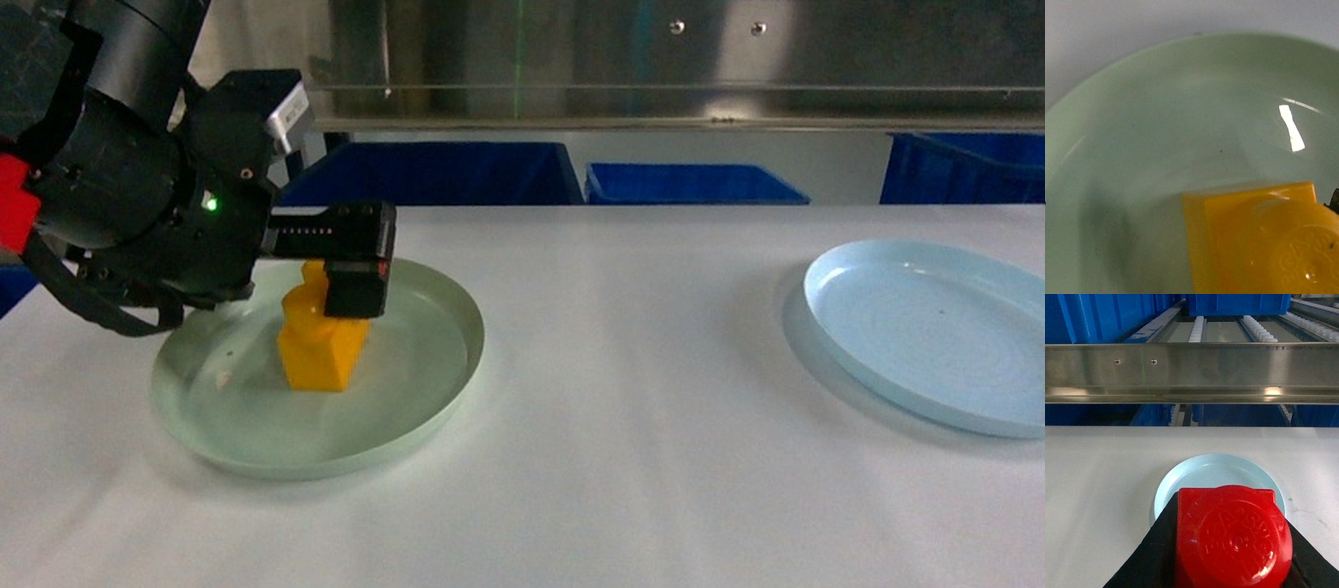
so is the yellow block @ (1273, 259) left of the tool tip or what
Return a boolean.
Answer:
false
